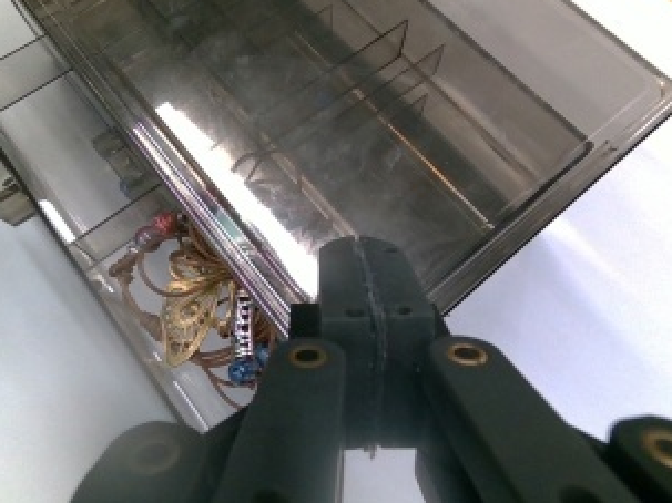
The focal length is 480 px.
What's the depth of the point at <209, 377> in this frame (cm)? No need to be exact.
In camera coordinates, the point at <209, 377> has a depth of 20 centimeters.
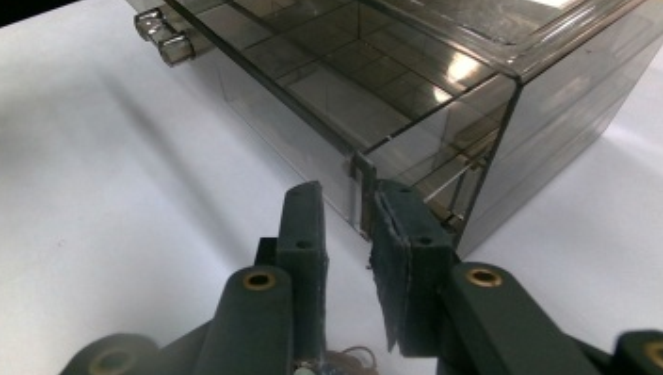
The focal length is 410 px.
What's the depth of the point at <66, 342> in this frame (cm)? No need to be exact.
In camera coordinates, the point at <66, 342> has a depth of 17 centimeters.
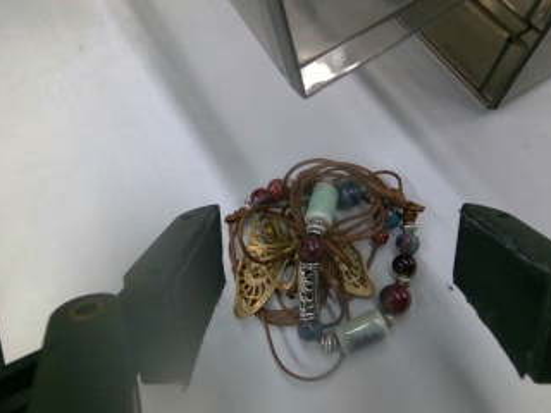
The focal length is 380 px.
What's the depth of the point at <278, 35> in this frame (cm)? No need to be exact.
In camera coordinates, the point at <278, 35> has a depth of 7 centimeters.
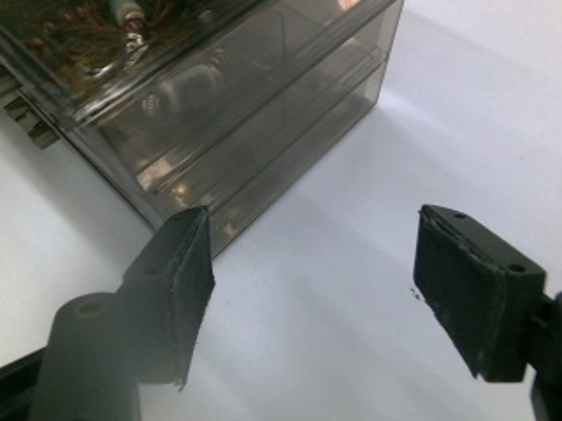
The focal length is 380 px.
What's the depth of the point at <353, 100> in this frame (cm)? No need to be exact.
In camera coordinates, the point at <353, 100> has a depth of 18 centimeters.
